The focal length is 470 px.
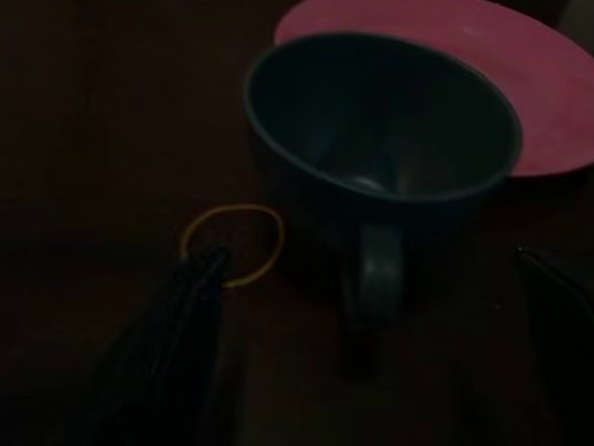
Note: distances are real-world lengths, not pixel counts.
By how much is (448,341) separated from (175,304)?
112mm

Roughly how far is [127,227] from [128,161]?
0.121ft

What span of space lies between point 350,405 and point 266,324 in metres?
0.038

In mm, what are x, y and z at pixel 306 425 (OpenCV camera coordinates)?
(3, 60, 141)

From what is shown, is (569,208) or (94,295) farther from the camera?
(569,208)

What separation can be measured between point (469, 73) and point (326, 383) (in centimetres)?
12.0

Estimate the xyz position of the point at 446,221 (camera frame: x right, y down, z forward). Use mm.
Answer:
(43, 0, 133)

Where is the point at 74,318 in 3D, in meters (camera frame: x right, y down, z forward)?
(-0.072, 0.031, 0.158)

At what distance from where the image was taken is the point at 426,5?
335 mm

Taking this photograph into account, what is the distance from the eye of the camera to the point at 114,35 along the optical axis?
0.931 feet

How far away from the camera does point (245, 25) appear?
0.311 m

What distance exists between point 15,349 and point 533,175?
208 millimetres

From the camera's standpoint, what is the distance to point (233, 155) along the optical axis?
0.217m

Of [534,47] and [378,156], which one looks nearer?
[378,156]

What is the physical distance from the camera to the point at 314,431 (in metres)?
0.141

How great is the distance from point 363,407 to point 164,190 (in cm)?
11.5

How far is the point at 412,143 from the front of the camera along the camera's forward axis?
18.9 centimetres

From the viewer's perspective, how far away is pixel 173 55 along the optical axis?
27.4cm

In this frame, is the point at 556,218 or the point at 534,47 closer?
the point at 556,218

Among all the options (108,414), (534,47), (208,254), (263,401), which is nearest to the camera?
(108,414)

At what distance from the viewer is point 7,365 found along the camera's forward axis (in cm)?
14.7

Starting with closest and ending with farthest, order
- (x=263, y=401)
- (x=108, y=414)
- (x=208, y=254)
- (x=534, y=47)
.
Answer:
(x=108, y=414) < (x=208, y=254) < (x=263, y=401) < (x=534, y=47)

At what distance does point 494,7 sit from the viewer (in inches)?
13.16
